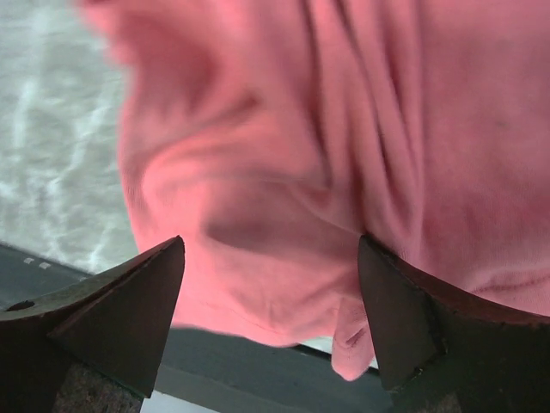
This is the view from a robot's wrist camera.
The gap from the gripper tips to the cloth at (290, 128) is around 0.053 m.
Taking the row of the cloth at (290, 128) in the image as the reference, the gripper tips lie below it.
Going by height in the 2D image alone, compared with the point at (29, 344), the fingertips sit higher.
